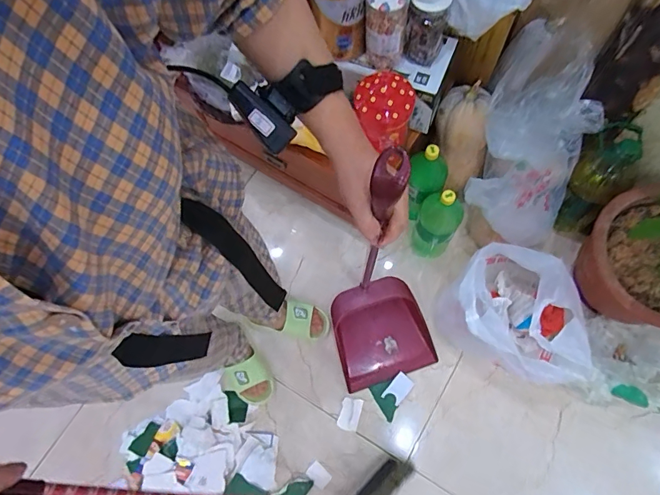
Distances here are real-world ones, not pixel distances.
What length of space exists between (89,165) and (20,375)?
133 millimetres

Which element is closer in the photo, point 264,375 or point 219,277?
point 219,277

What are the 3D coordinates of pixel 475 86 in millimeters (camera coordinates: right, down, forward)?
(341, -376, 1016)

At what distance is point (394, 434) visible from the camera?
1.10 meters

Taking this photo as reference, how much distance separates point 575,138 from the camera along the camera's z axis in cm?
100.0

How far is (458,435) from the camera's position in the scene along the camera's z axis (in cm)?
108.7

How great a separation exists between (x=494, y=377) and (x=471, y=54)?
79.7 centimetres

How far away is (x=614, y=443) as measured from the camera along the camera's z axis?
40.90 inches

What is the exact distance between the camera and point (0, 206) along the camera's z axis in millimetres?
210

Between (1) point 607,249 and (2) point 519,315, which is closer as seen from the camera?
(1) point 607,249

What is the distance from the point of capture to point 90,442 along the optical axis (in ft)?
3.75

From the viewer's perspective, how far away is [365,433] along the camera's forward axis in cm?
111.5

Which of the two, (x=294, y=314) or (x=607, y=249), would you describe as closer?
(x=607, y=249)

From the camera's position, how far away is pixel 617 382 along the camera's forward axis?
1.02 metres

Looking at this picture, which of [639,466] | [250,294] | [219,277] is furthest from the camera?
[639,466]

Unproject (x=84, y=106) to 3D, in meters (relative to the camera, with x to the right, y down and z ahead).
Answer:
(-0.113, -0.065, 0.210)

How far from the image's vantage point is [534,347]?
1.12m

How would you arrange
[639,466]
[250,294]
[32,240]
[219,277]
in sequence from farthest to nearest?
[639,466] > [250,294] > [219,277] > [32,240]

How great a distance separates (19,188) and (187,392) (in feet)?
3.56

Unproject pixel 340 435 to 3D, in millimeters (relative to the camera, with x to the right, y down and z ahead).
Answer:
(28, 481, 1120)

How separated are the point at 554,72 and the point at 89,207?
3.128ft

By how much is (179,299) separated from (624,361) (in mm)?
1023

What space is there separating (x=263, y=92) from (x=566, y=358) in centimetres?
87.5
